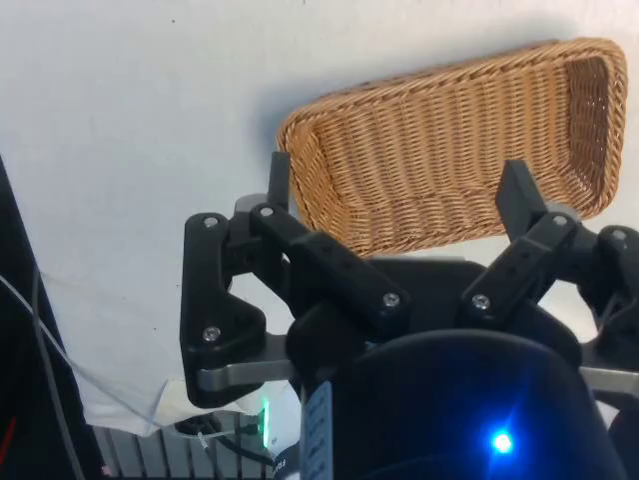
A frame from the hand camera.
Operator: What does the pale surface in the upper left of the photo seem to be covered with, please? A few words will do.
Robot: White cloth or paper
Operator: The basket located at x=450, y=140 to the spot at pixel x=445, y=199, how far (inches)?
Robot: 2.6
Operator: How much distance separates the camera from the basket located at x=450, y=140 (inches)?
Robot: 23.3
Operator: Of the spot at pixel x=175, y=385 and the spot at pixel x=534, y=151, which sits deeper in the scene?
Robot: spot at pixel x=175, y=385
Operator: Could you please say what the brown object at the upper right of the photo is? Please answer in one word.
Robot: Basket
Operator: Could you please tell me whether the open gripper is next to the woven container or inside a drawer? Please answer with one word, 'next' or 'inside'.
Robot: Next
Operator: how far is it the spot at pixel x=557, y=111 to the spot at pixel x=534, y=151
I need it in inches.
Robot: 1.8
